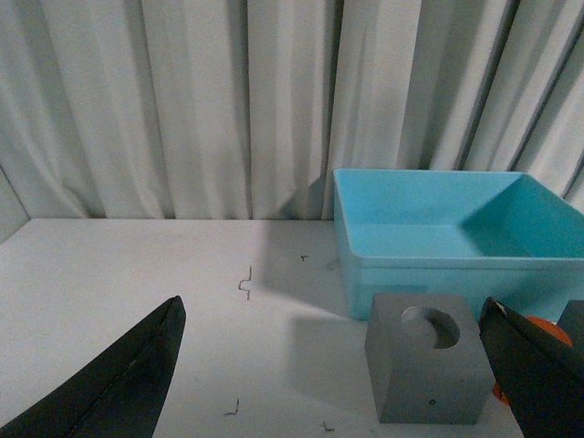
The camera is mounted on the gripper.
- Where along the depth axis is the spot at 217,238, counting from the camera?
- Approximately 0.595 m.
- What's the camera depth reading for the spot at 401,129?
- Approximately 0.548 m.
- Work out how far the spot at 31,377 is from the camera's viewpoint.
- Approximately 0.378 m.
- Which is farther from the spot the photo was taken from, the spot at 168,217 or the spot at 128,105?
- The spot at 168,217.
